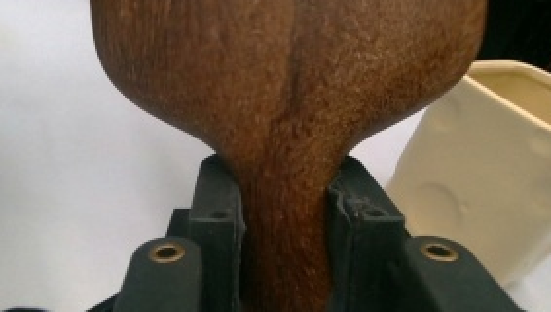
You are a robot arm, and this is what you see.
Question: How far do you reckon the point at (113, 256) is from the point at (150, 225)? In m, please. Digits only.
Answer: 0.028

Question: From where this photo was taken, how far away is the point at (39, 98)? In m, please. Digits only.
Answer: 0.289

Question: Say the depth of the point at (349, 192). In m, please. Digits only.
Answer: 0.080

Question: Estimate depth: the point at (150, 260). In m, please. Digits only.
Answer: 0.062

